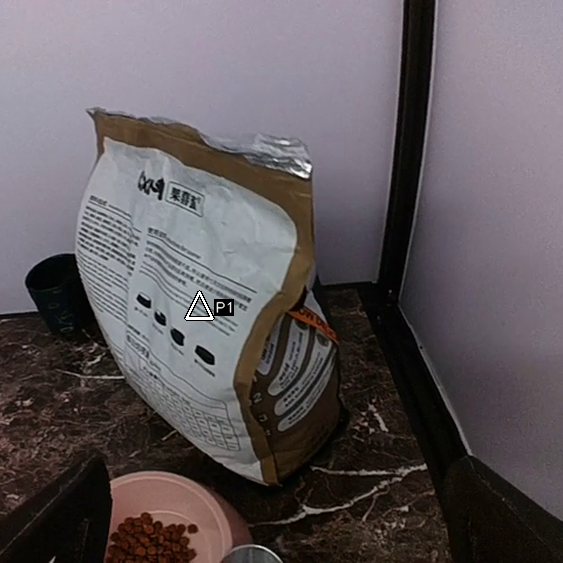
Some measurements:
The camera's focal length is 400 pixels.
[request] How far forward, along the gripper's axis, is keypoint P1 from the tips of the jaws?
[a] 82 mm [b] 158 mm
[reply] [b] 158 mm
